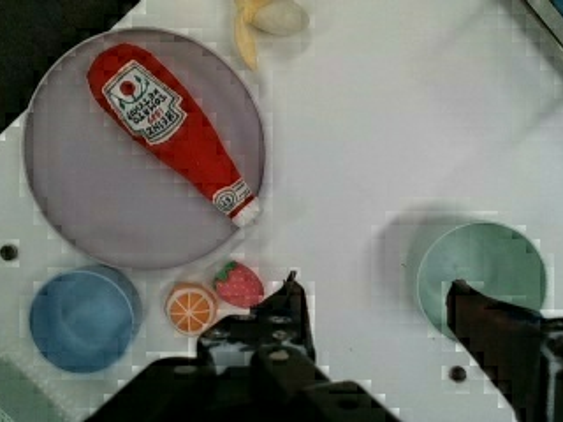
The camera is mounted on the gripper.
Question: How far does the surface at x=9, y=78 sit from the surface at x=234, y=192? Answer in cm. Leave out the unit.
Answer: 96.0

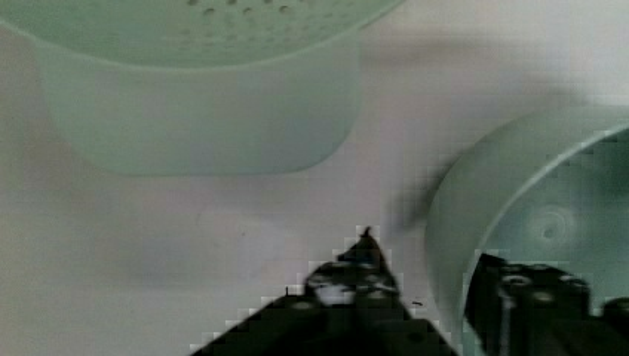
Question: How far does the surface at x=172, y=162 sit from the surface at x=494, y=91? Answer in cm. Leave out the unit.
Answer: 14.6

